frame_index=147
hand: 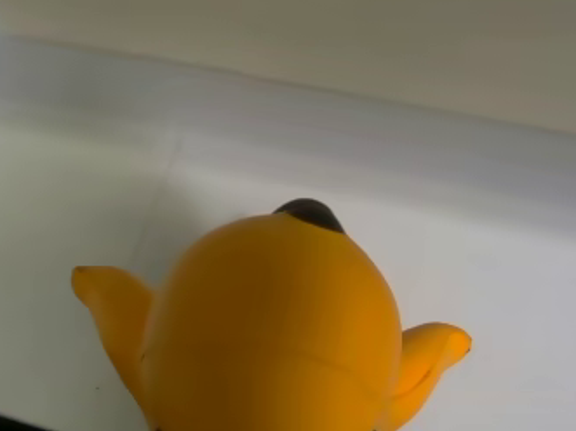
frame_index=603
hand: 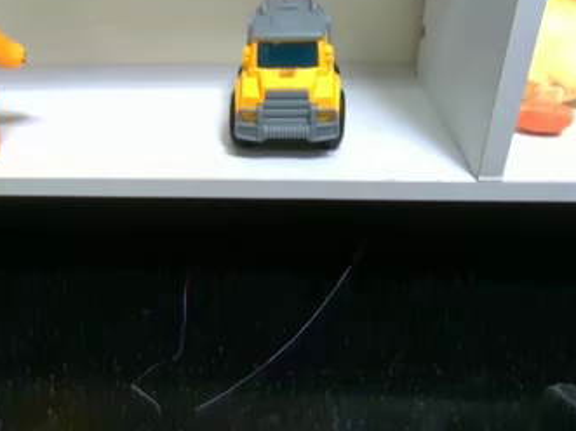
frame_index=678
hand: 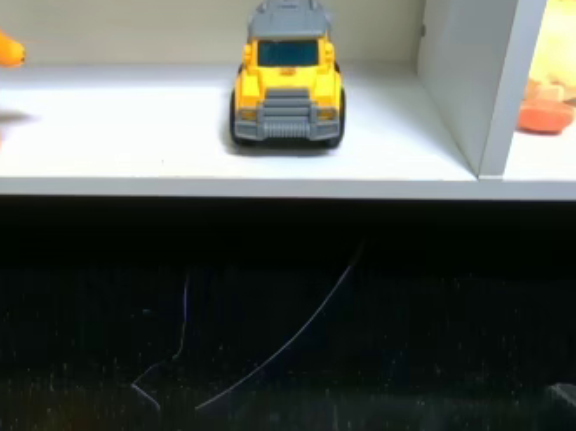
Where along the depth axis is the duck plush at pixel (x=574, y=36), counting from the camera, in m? 0.356
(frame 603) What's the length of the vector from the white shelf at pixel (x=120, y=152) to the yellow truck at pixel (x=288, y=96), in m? 0.099
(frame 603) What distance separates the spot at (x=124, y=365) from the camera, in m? 0.304
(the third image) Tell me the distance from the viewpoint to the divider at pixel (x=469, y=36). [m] 0.330
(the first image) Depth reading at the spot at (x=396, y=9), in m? 0.249
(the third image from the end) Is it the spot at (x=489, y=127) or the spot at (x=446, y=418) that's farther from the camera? spot at (x=489, y=127)
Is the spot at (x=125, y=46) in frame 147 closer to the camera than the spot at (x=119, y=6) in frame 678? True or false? true
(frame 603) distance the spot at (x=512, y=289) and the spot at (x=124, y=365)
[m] 0.249
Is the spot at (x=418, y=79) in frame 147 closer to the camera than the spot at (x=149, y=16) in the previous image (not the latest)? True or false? true
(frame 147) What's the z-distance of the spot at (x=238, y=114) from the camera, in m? 0.286
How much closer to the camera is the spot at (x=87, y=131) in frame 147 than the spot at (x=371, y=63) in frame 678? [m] 0.180
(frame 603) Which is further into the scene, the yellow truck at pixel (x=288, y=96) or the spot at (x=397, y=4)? spot at (x=397, y=4)
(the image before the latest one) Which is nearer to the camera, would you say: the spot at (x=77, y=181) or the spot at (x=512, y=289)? spot at (x=77, y=181)
